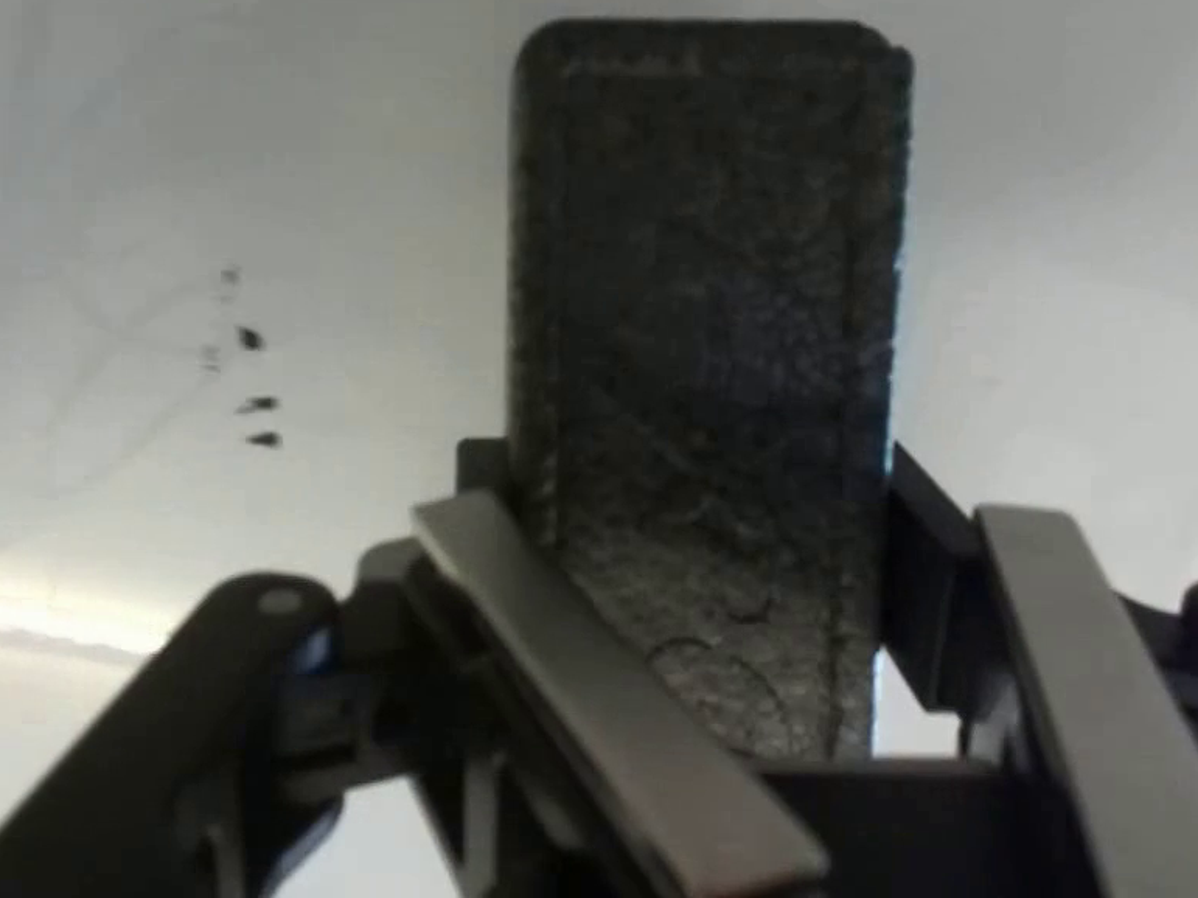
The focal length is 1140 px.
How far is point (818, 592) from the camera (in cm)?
14.8
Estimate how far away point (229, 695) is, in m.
0.10
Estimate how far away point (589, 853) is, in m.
0.08
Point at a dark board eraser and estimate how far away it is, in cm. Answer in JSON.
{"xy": [703, 230], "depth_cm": 14.0}
